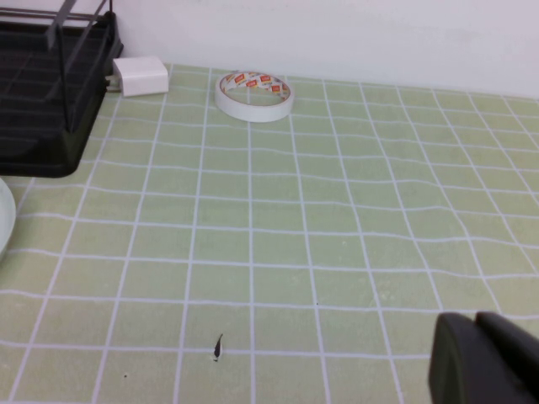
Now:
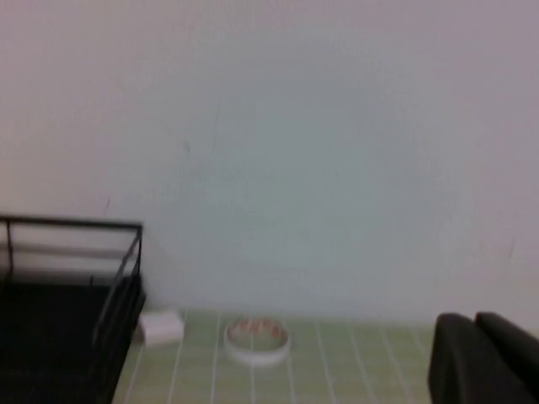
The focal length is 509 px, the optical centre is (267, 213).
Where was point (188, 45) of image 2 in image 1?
out of view
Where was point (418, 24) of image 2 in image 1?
out of view
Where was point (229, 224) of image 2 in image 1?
out of view
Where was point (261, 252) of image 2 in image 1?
out of view
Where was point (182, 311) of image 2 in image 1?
[167, 64]
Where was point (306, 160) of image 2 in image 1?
out of view
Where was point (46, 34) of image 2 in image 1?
out of view
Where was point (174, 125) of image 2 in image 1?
out of view
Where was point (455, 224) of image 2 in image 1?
out of view
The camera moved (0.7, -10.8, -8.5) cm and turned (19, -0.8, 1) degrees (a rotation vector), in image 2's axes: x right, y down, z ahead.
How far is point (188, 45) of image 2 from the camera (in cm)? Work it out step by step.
In image 1: out of view, so can't triangulate
Depth by eye ≈ 64.6 cm
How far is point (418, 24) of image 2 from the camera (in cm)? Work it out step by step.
In image 1: out of view, so can't triangulate
Depth by eye ≈ 64.5 cm
